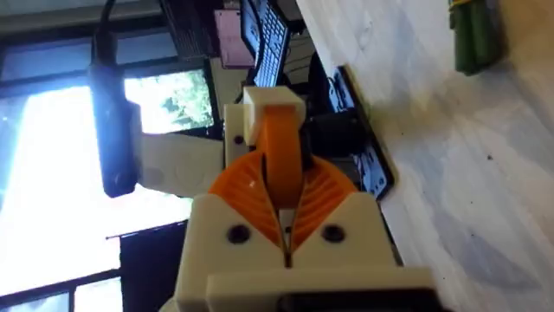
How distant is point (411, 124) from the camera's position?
13.29 inches

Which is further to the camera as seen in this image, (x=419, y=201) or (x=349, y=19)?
(x=349, y=19)

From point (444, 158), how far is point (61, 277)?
3284 millimetres

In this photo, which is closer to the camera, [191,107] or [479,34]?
[479,34]

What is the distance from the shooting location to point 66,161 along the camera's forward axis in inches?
120.40

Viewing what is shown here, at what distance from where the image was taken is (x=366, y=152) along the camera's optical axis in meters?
0.437

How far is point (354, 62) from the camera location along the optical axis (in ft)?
1.456

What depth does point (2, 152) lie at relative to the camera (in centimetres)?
301.0

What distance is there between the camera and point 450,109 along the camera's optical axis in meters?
0.279

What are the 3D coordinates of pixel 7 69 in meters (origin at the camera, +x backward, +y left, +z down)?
(-3.378, 2.921, -0.875)

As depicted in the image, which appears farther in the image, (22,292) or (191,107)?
(191,107)

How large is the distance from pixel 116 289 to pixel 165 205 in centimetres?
77.7

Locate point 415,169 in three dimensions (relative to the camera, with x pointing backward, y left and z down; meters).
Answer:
(-0.344, -0.147, 0.019)

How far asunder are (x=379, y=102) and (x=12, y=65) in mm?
4335

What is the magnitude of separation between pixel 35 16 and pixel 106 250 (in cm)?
263.3

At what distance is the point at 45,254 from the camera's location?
272.2 cm

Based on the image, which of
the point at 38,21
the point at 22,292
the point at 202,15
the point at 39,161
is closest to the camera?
the point at 202,15

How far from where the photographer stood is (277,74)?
96.7 centimetres

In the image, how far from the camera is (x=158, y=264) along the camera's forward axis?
1.832 m

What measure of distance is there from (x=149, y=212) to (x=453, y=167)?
3047 mm

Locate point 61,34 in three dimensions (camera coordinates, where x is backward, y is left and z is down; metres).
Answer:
(-3.479, 2.410, -1.293)

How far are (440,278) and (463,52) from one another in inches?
9.13

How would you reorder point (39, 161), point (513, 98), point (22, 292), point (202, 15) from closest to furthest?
point (513, 98) < point (202, 15) < point (22, 292) < point (39, 161)
